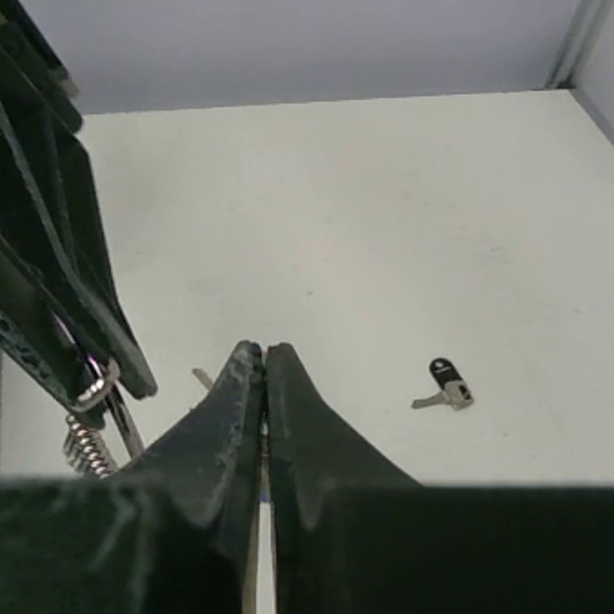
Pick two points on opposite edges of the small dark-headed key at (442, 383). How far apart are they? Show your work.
Physical span ~ 4.1 cm
Edge pixels: (442, 358), (442, 404)
Apparent span = 404 - 358 = 46 px
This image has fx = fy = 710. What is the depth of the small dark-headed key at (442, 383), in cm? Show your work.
Depth = focal length * physical span / apparent span = 710 * 4.1 / 46 = 63.3 cm
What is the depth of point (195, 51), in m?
0.836
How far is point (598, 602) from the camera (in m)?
0.031
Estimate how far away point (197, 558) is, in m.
0.046
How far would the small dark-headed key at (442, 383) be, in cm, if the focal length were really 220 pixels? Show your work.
Depth = focal length * physical span / apparent span = 220 * 4.1 / 46 = 19.6 cm
